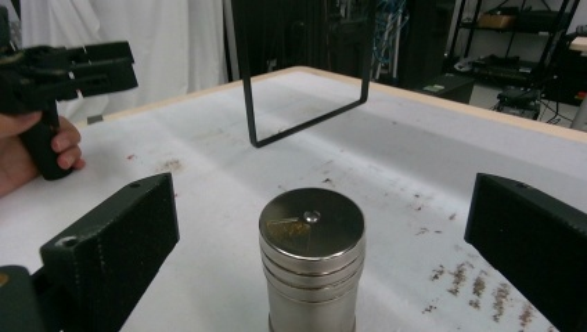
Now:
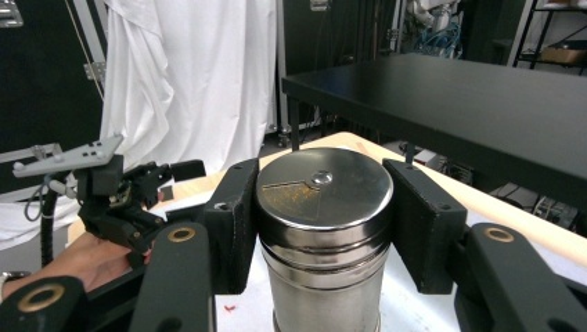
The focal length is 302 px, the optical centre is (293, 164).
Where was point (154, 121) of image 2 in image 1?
hidden
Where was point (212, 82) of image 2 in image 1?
[154, 48]
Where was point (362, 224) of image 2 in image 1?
moved
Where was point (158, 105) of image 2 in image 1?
hidden
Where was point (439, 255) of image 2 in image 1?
on the gripper
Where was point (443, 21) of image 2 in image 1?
out of view
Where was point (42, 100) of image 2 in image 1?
out of view
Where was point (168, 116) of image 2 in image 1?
hidden
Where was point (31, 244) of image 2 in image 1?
out of view
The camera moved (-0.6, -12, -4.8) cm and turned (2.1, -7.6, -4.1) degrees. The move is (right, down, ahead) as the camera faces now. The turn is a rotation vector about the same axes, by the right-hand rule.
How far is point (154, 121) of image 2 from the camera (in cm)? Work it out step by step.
In image 1: hidden, so can't triangulate
Depth by eye ≈ 156.8 cm
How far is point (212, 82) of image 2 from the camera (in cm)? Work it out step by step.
In image 1: (154, 48)
Lens distortion: small
Without the rotation = (154, 48) rotated by (-2.1, 7.6, 4.1) degrees = (209, 58)
Parallax in y = 58 − 82 = -24 px
Pixels from centre = 58 − 164 = -106 px
Depth = (focal length × move down − pixels from centre × move ahead) ÷ parallax = (302 × (-12) − (-106) × (-4.8)) ÷ (-24) = (-3624 − 508.8) ÷ (-24) = -4132.8 ÷ (-24) = 172.2 cm
